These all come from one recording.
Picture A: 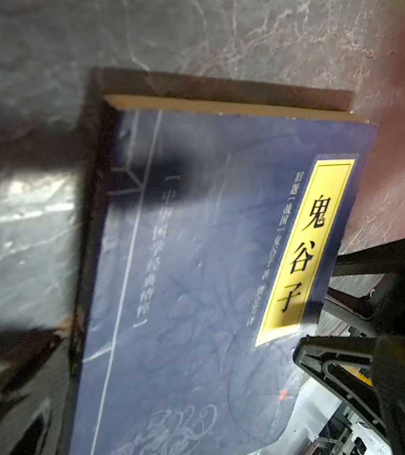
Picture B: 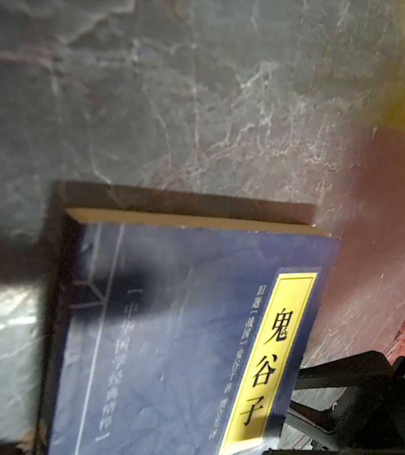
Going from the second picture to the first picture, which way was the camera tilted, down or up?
down
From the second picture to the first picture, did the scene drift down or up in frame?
up
